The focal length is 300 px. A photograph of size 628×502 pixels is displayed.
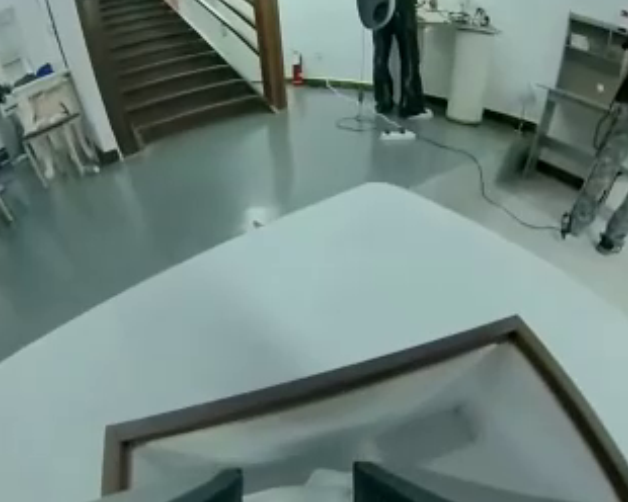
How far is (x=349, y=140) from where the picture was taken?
1.932 m

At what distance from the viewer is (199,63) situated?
277.1cm

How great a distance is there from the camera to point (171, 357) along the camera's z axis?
21.3 cm

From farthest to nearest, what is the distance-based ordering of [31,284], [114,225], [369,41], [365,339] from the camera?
[369,41] > [114,225] > [31,284] > [365,339]

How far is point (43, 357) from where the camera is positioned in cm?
21.0

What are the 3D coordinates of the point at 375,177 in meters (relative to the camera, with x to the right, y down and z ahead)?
(0.294, -0.357, 1.481)

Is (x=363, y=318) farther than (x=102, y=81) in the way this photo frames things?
No

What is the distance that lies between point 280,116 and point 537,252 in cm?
208.4

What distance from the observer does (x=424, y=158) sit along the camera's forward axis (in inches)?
66.73

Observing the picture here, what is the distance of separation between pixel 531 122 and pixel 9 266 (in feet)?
12.094

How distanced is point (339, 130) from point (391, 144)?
42.3 cm

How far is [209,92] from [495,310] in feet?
9.753

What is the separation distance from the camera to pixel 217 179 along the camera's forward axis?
1.540 metres

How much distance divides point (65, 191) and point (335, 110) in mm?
2159

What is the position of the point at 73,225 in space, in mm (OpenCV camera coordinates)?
(-1207, -183, 1315)

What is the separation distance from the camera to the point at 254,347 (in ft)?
0.727

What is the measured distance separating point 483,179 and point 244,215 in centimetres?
151.2

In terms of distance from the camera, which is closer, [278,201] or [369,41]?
[278,201]

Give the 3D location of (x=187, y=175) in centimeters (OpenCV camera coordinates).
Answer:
(-68.8, -44.1, 162.9)

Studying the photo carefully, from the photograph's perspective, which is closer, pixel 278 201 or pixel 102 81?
pixel 278 201

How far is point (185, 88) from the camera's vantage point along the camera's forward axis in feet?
8.561

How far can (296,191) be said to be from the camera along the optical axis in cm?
137.9

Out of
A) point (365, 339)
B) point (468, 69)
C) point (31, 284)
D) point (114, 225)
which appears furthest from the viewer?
point (468, 69)
